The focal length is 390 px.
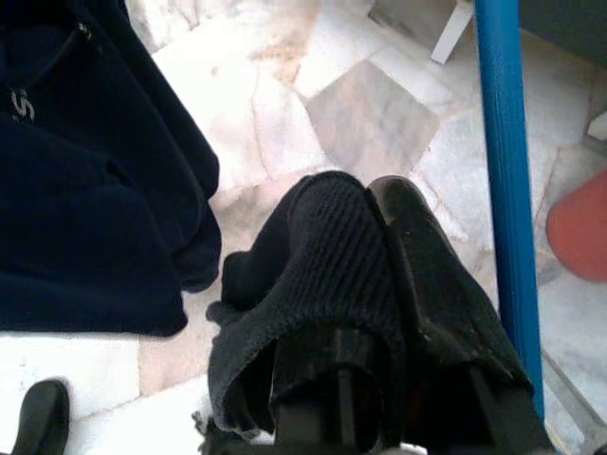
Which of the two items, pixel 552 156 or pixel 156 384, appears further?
pixel 552 156

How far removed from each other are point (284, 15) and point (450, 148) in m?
0.500

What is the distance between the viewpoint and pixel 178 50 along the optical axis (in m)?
0.859

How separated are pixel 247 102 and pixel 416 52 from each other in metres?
0.422

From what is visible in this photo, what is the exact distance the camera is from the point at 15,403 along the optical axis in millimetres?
617

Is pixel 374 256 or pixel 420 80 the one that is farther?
pixel 420 80

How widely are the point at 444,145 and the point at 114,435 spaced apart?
0.822m

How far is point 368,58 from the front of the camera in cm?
88.6

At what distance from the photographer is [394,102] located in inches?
33.68

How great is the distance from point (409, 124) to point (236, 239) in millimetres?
450

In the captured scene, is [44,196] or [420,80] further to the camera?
[420,80]

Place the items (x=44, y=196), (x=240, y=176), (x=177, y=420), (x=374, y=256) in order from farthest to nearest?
(x=240, y=176)
(x=177, y=420)
(x=44, y=196)
(x=374, y=256)

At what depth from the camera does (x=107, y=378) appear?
634mm

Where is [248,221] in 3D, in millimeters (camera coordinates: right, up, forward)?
(-106, 4, 742)

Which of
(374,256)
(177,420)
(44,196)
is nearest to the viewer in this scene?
(374,256)

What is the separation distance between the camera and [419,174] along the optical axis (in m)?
0.803

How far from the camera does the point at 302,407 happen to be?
63mm

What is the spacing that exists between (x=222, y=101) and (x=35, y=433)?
66.9 cm

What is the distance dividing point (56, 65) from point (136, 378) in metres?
0.571

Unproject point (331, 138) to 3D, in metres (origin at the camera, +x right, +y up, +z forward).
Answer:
(0.060, 0.180, 0.814)

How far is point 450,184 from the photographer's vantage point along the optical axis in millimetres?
803

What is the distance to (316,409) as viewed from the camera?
6.2cm

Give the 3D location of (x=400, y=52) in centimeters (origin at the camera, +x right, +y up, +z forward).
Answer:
(23.0, 40.3, 89.9)
